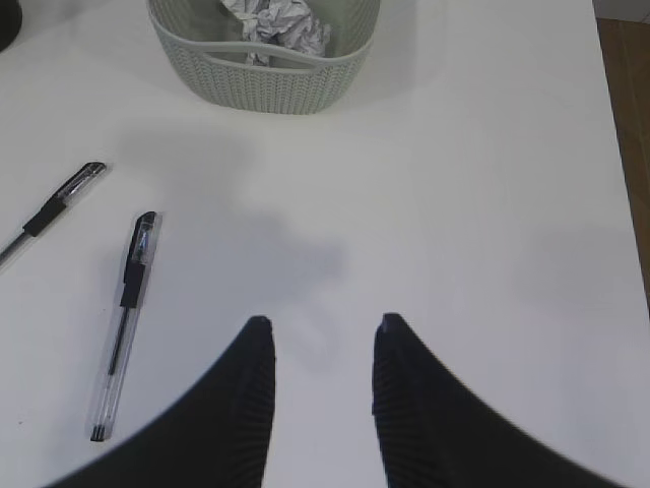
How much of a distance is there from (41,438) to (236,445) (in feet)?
1.00

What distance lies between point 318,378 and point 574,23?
389mm

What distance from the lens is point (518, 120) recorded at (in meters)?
0.42

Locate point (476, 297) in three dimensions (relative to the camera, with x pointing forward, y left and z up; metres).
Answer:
(0.367, -0.110, -0.053)

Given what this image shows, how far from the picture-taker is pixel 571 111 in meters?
0.43

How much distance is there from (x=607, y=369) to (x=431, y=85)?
256mm

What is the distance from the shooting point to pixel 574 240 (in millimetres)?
390

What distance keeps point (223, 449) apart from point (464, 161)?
14.43 inches

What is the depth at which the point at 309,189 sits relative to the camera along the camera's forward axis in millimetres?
380

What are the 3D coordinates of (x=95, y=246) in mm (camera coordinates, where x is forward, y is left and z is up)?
(349, 160, -15)

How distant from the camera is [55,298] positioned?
335 millimetres

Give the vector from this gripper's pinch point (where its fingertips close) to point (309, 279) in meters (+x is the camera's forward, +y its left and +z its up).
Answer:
(0.237, 0.011, -0.014)

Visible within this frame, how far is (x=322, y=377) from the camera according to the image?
0.34m

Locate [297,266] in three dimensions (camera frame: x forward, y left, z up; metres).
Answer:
(0.360, 0.022, -0.030)

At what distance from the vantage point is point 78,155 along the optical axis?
0.37 m

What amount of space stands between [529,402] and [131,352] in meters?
0.27

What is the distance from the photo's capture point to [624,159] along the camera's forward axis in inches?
49.11

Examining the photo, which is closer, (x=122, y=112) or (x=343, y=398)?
(x=343, y=398)

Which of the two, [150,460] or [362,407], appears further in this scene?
[362,407]

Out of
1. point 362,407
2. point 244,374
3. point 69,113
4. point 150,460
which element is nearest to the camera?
point 150,460

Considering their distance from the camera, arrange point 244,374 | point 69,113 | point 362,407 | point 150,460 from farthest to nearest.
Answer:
point 69,113, point 362,407, point 244,374, point 150,460

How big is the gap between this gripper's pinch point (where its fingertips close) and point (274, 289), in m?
0.23

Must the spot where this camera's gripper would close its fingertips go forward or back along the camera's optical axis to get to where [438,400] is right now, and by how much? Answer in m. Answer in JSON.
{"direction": "back", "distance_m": 0.040}

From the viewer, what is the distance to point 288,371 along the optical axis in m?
0.34

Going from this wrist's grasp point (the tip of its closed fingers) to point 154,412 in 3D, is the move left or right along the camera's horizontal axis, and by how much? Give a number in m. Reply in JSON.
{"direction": "left", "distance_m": 0.108}

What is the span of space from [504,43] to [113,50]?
1.082 ft

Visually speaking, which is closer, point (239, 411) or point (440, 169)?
point (239, 411)
